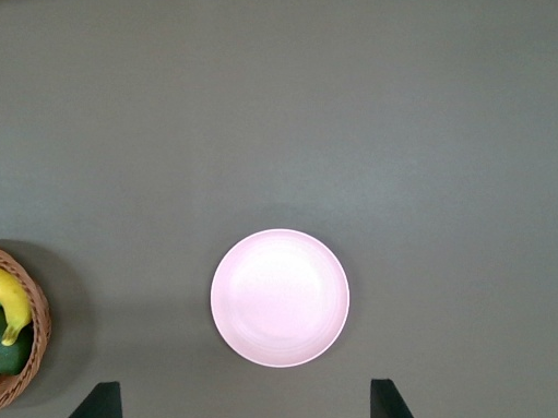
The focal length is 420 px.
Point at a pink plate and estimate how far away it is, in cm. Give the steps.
Location: (280, 289)
Endpoints: (280, 229), (280, 367)
Span in pixels = 367 - 229 = 138 px
Actual span ≈ 19.7 cm
Distance from the camera = focal length · actual span / span in pixels = 420 · 19.7 / 138 = 60.0 cm
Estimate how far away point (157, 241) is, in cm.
62.6
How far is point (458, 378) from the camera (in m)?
0.620
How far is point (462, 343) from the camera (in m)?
0.620
